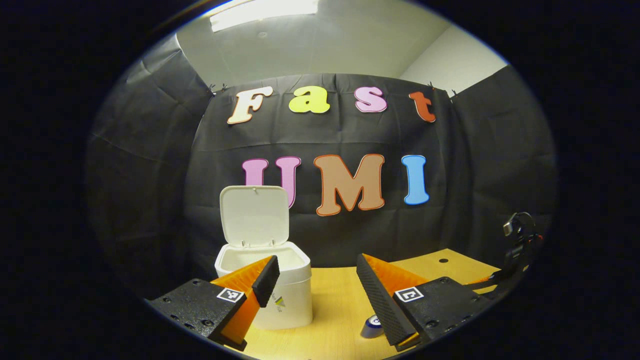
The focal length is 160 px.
Q: How far into the scene is the white garbage bin @ (280, 295), counting from the camera?
A: ~9.2in
Q: Distance between the white garbage bin @ (280, 295) and the wooden worktop @ (335, 299) please
A: ~11.6in
Q: The wooden worktop @ (335, 299) or the point at (241, 102): which one is farther away from the camera?
A: the point at (241, 102)
Q: distance camera the point at (377, 203)
A: ~26.6in
